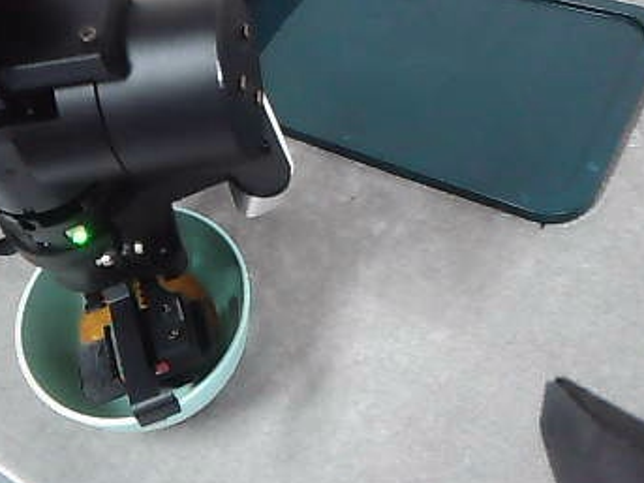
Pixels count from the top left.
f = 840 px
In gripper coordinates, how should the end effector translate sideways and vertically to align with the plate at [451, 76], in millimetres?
Right 135 millimetres and down 43 millimetres.

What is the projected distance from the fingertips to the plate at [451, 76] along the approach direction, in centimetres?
40.9 centimetres.

